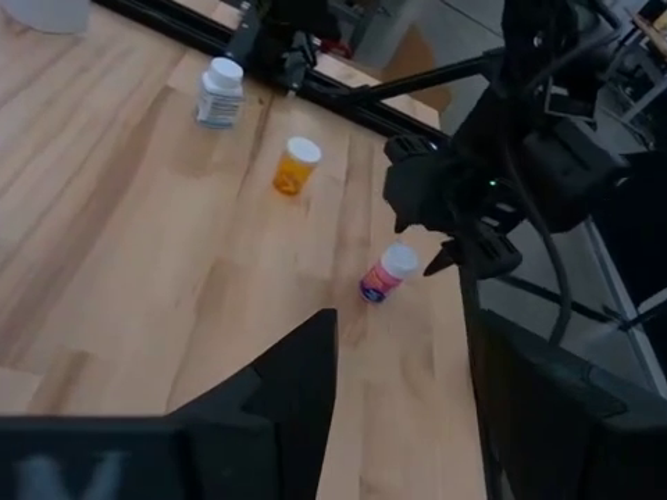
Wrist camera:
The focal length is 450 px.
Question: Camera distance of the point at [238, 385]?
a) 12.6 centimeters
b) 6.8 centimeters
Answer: b

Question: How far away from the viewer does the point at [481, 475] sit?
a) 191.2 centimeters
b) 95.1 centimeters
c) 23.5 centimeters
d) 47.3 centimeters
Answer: d

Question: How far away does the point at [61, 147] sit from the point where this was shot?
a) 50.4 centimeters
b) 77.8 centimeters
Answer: a

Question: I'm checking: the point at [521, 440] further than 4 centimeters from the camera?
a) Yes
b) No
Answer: a

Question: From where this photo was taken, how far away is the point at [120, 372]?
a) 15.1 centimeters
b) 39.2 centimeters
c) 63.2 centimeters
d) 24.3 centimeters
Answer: b

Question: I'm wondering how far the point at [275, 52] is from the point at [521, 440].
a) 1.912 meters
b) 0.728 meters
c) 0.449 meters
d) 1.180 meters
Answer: b

